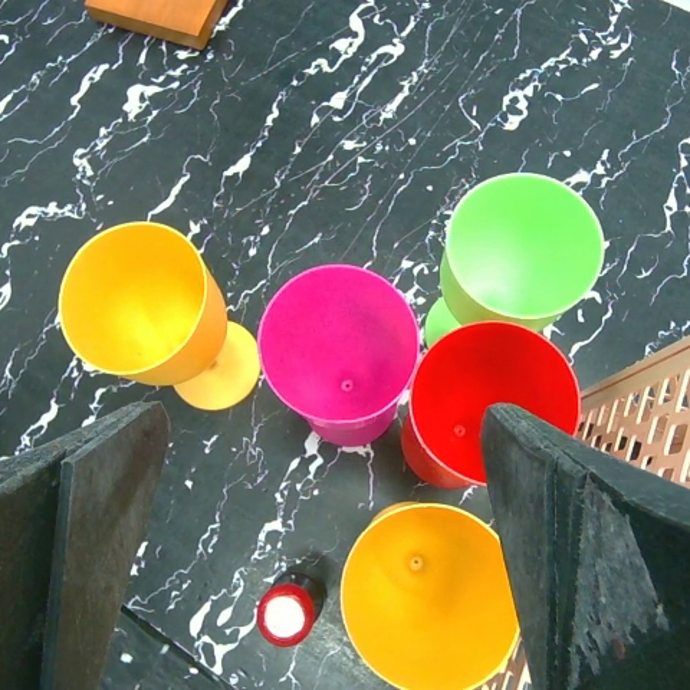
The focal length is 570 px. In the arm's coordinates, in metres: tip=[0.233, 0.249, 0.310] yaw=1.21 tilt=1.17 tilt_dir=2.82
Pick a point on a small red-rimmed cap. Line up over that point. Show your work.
Small red-rimmed cap: pixel (272, 633)
Going straight down, the gripper lands at: (363, 482)
Offset right in the picture ≈ -0.053 m
Offset up in the picture ≈ -0.092 m
Picture right, in the arm's axes = (cos(yaw), sin(yaw)) = (cos(1.21), sin(1.21)) = (0.353, 0.936)
Picture up, in the arm's axes = (-sin(yaw), cos(yaw)) = (-0.936, 0.353)
Move = offset right × picture right + offset up × picture up = -0.053 × (0.353, 0.936) + (-0.092) × (-0.936, 0.353) = (0.067, -0.082) m
New position = tip + move = (0.233, 0.249) + (0.067, -0.082) = (0.300, 0.167) m
Length of the move = √(0.067² + (-0.082)²) = 0.106 m
Lined up before moving (within 0.02 m)? 0.106 ≥ 0.02, so no
